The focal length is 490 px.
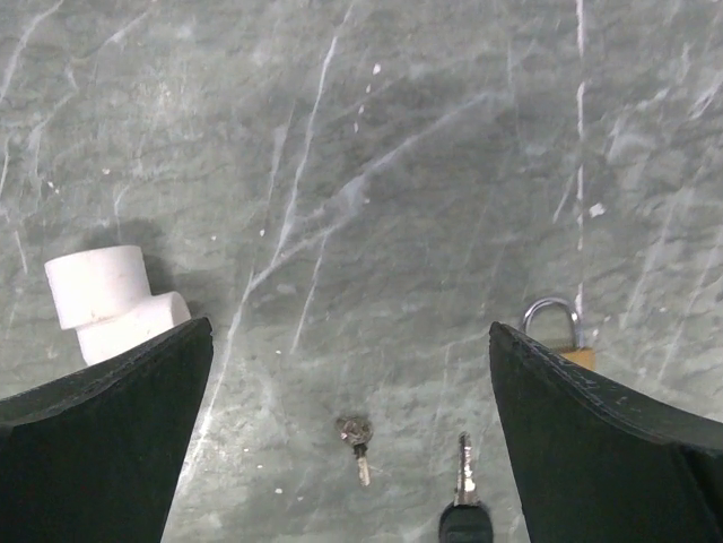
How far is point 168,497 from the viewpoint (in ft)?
0.40

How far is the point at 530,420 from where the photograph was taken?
0.11 metres

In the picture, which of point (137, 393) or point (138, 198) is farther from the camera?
point (138, 198)

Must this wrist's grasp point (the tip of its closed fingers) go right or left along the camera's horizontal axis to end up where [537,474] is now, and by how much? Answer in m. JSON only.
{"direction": "right", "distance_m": 0.042}

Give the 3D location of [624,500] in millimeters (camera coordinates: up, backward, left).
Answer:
(-34, -70, -39)

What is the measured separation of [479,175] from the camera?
23.7 centimetres

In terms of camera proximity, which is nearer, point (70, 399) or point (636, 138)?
point (70, 399)

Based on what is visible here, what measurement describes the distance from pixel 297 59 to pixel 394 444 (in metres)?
0.19

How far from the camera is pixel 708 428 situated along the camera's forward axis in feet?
0.24

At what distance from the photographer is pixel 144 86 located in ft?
0.76

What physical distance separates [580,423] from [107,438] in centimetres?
8.6

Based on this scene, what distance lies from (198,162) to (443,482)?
0.20 m

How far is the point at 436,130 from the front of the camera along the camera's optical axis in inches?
9.28

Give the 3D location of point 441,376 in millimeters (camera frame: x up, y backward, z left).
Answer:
(-51, -238, -39)

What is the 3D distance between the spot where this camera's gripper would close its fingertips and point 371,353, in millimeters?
91

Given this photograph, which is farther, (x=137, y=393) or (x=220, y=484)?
(x=220, y=484)

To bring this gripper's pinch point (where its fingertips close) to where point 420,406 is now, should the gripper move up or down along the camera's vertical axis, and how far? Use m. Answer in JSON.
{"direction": "down", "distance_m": 0.048}

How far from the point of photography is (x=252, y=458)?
9.31 inches

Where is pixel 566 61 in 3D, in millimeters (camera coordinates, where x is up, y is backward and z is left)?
(103, -237, -101)

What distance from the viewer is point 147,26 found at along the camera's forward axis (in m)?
0.23

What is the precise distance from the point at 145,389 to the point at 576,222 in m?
0.21

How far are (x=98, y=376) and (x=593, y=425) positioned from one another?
0.305 ft

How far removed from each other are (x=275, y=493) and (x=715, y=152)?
277 millimetres

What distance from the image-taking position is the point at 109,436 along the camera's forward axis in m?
0.09

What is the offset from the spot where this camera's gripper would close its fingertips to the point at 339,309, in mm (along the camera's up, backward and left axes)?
(0, -87, 7)
